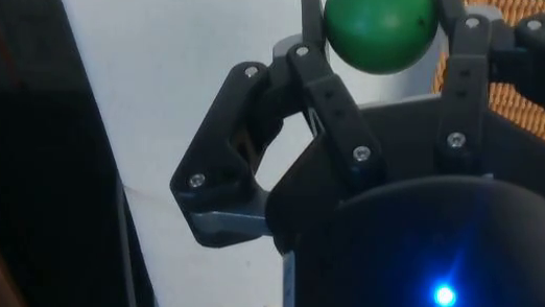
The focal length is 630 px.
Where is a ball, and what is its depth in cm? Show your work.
Position in the image: (379, 17)
Edges: (325, 17), (436, 17)
Size in the image = 436 − 325 = 111 px
Physical size ≈ 3.6 cm
Distance = focal length × physical size / size in the image = 630 × 3.6 / 111 = 20.4 cm
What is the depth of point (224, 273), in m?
0.740
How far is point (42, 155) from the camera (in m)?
1.683
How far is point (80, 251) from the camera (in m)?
1.374
